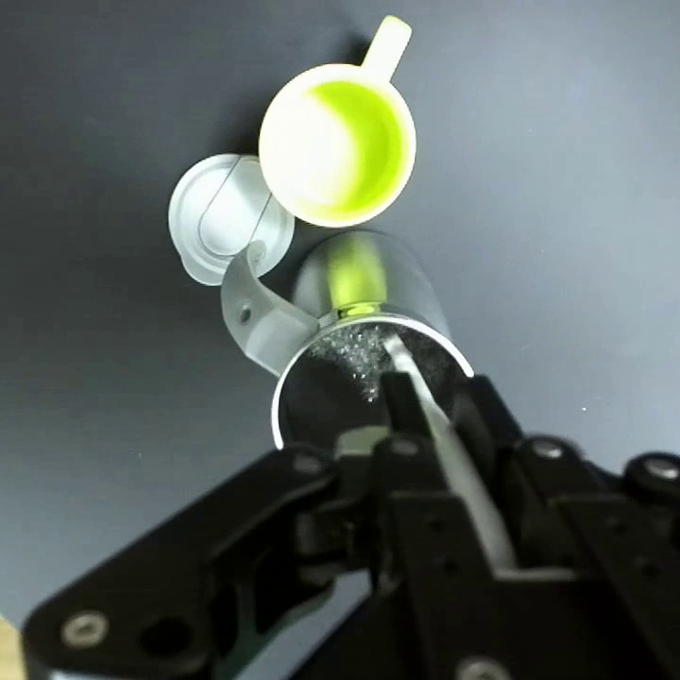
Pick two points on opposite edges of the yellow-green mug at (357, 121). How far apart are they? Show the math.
Physical size ≈ 8.2 cm
Edge pixels: (260, 125), (411, 120)
Size in pixels = √((411 - 260)² + (125 - 120)²) = 151 px
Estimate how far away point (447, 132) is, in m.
0.463
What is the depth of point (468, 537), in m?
0.095
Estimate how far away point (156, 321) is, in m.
0.508
